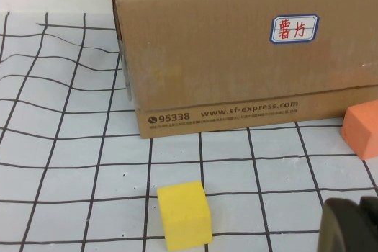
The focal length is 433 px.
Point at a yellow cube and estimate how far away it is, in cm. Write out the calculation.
Position in the image: (184, 215)
Opposite edges: (180, 183), (191, 247)
Apparent size = sqrt((191 - 180)**2 + (247 - 183)**2) = 65 px
True size ~ 5.0 cm
Depth = focal length * true size / apparent size = 433 * 5.0 / 65 = 33.3 cm
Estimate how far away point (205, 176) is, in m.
0.394
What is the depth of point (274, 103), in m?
0.417
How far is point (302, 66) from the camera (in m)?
0.387
